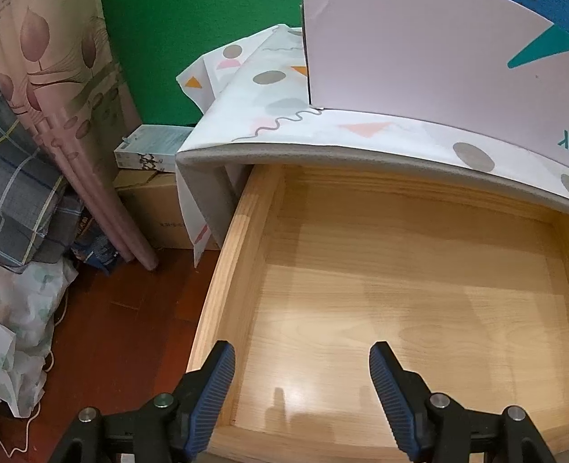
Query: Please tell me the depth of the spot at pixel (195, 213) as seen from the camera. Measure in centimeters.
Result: About 28.2 cm.
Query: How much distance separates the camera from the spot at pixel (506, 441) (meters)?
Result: The camera is 0.040 m from the spot at pixel (506, 441).
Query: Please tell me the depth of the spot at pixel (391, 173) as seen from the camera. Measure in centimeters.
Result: Looks like 16.6 cm.
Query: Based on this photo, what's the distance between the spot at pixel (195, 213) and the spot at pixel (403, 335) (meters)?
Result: Approximately 0.240 m.
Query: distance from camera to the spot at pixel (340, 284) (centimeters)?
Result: Roughly 26.5 cm.
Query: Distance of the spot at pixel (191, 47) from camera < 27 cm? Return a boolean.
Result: False
